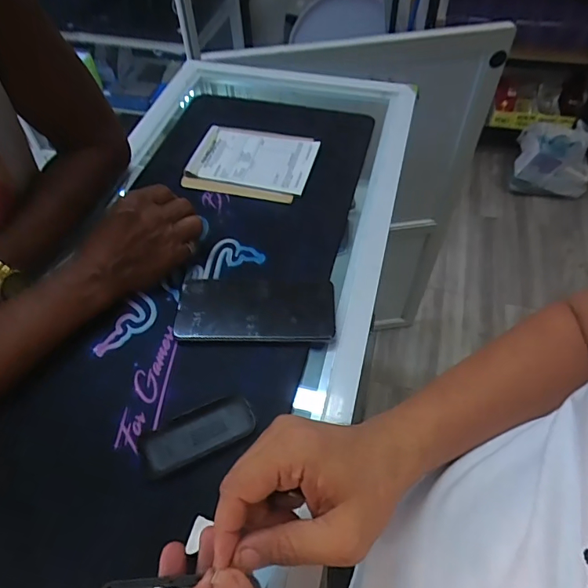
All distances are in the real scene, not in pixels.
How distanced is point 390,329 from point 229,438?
4.336 ft

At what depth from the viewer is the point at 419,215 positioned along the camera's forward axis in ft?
4.27

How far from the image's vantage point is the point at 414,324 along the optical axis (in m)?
1.68

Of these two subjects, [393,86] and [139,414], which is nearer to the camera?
[139,414]

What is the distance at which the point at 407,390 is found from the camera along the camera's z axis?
5.066 ft

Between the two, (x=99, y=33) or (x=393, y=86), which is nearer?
(x=393, y=86)

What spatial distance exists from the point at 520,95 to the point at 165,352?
7.421 feet

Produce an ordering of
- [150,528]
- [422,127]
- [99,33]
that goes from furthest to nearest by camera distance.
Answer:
[99,33] → [422,127] → [150,528]

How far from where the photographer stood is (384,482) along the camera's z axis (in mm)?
277

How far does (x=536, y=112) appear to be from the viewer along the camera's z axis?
2133 mm

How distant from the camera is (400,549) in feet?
1.02

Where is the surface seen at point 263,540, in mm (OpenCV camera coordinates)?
(-18, 146, 270)

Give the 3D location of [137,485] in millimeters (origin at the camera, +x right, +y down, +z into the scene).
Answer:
(-136, 166, 395)

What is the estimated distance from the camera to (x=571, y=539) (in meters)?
0.22

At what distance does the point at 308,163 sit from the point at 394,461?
0.45m

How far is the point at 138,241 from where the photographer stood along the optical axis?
0.48m

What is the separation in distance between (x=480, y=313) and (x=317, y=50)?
1.12 metres

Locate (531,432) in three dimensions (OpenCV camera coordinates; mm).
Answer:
(157, 92, 302)

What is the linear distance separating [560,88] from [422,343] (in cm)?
139.4

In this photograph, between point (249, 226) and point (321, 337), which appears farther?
point (249, 226)

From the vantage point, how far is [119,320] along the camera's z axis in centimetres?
50.0

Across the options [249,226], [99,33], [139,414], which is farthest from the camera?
[99,33]

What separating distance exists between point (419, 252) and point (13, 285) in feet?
3.71
